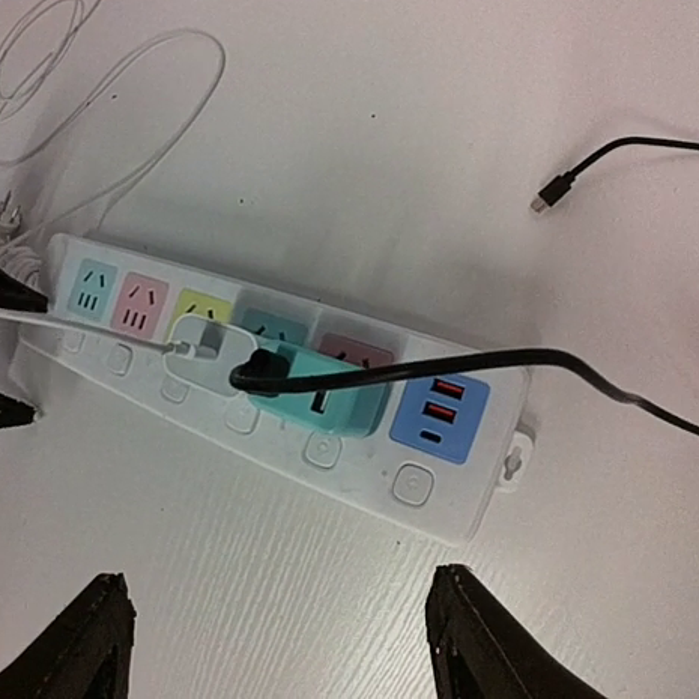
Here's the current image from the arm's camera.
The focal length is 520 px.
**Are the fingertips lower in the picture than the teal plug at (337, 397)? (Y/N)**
Y

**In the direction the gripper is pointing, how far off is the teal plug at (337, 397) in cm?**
8.5

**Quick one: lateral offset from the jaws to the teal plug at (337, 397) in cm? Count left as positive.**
-2.0

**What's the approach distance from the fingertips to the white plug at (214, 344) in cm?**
11.8

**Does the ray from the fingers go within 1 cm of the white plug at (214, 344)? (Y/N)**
N

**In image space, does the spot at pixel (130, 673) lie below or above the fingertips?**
below

